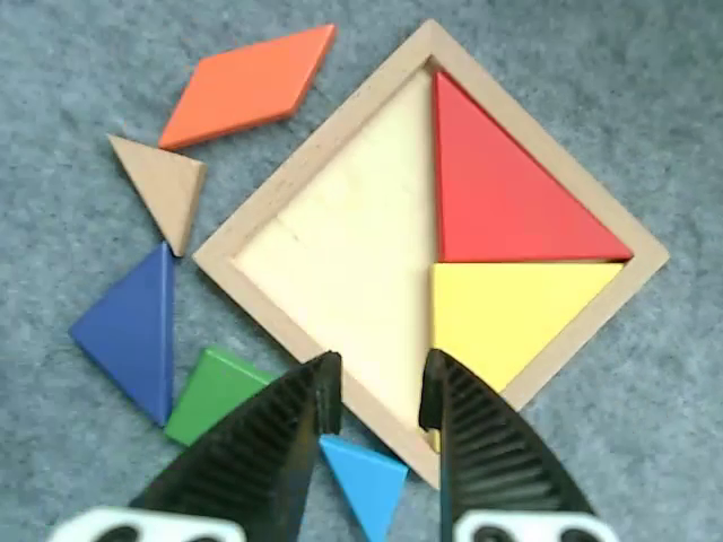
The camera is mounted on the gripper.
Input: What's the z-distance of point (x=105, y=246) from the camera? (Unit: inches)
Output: I'd estimate 7.3 in.
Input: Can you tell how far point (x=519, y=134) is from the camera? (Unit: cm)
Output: The camera is 17.8 cm from point (x=519, y=134).
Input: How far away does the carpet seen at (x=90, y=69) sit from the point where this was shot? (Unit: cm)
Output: I'd say 18.3 cm.
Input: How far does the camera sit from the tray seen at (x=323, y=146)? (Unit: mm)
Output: About 177 mm from the camera.
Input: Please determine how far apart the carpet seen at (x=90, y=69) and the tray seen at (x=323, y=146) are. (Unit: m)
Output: About 0.089 m apart.
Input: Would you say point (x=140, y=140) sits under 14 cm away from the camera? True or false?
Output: false
